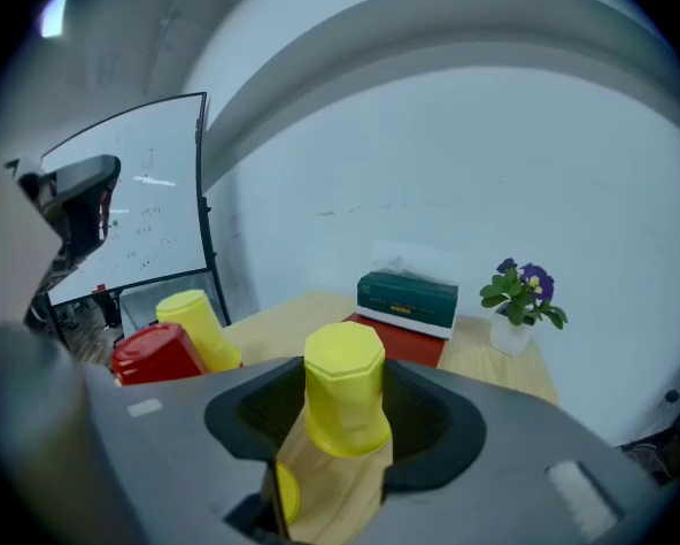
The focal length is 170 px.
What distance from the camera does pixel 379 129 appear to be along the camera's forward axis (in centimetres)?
35.8

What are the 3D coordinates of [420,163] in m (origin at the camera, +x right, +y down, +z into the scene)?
(0.182, -0.248, 0.334)

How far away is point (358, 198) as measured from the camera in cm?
43.9

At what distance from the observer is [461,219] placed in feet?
1.046

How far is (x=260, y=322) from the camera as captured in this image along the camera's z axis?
1.252 ft

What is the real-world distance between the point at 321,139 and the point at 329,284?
457 millimetres

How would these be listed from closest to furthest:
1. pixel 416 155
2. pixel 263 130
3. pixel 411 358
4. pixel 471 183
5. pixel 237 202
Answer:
pixel 411 358 → pixel 471 183 → pixel 416 155 → pixel 263 130 → pixel 237 202

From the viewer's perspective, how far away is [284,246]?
0.642 metres

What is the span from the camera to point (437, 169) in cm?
32.0

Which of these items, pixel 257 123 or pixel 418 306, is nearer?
pixel 418 306

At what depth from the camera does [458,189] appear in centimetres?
30.6

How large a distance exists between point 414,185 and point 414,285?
25.4 centimetres

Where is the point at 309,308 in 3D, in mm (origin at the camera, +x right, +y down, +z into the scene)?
(-79, 94, 440)

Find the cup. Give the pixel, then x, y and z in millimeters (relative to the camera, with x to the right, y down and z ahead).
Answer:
[346,385], at (3, 59, 80)

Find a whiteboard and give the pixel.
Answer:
(146, 201)

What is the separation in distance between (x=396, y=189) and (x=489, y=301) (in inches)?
12.27

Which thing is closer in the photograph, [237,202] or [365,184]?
[365,184]

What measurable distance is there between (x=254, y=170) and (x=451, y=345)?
2.936 feet

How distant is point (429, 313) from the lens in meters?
0.224
